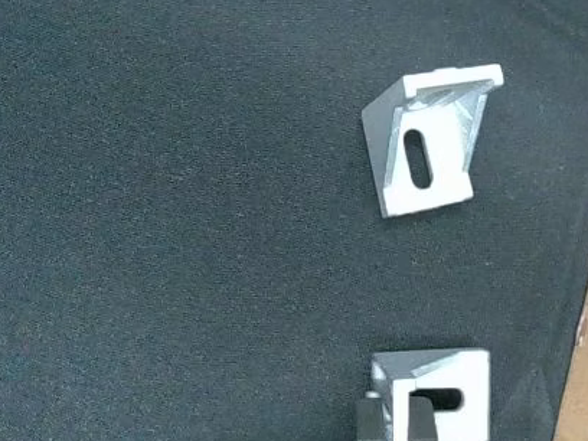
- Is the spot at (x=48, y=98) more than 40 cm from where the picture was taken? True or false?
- false
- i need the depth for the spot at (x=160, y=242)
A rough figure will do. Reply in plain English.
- 18 cm from the camera.
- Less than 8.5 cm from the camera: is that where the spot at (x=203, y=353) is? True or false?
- false
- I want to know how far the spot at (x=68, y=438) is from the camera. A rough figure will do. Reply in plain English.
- I'd say 17 cm.
